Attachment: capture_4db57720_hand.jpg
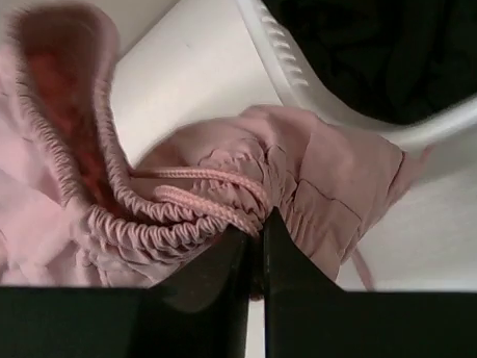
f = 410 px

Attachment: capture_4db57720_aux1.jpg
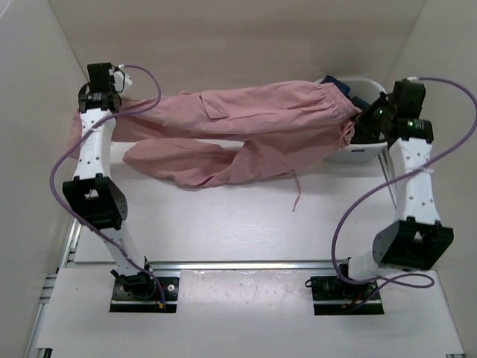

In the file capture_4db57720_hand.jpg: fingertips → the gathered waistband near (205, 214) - 2.9 centimeters
